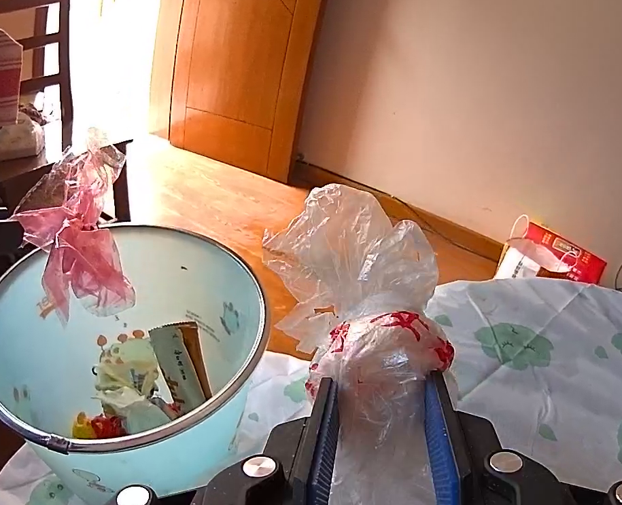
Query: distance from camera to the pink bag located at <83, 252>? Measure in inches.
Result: 6.4 inches
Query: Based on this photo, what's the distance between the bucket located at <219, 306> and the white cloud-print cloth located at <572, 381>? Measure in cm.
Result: 28.9 centimetres
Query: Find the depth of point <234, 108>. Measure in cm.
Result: 187.9 centimetres
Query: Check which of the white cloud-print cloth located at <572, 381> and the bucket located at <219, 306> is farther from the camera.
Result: the bucket
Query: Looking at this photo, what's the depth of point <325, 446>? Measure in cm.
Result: 8.6 centimetres
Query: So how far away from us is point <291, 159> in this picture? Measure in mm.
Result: 1852 millimetres
